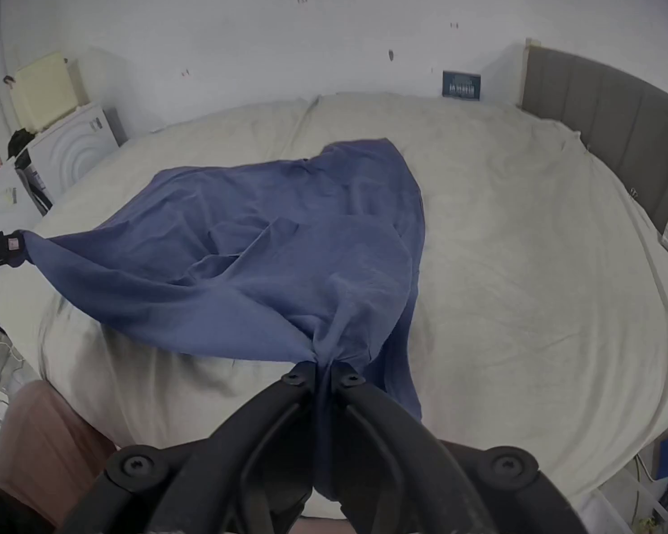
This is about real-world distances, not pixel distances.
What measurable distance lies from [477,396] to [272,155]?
55.0cm

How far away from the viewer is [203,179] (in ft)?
1.421

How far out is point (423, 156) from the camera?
0.450 meters

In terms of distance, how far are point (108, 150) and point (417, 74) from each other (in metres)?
1.701

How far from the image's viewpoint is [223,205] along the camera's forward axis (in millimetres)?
371

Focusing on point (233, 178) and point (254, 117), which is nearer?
point (233, 178)

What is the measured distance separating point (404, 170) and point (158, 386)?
1.507ft

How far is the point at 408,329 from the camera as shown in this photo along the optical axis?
0.237m

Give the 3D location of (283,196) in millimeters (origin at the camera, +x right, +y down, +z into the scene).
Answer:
(-76, -106, 371)

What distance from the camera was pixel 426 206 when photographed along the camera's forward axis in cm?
35.0

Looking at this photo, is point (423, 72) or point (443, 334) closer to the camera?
point (443, 334)

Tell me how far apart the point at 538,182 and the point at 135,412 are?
2.295 ft

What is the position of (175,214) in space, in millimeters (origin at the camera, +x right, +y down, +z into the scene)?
(-257, -84, 356)

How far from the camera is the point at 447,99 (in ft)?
2.710

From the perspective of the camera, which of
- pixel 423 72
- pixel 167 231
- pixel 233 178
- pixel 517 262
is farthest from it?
pixel 423 72

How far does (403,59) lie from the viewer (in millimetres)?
795

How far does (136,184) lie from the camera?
533 mm

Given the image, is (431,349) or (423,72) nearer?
(431,349)

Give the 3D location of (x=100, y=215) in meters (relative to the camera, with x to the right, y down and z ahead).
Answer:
(-0.597, -0.123, 0.460)

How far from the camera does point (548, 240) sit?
0.280 m

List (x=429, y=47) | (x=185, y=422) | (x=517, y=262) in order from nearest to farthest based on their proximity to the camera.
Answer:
(x=185, y=422), (x=517, y=262), (x=429, y=47)

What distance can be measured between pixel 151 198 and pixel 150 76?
1.161 metres

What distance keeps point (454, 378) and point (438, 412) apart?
3.4 centimetres
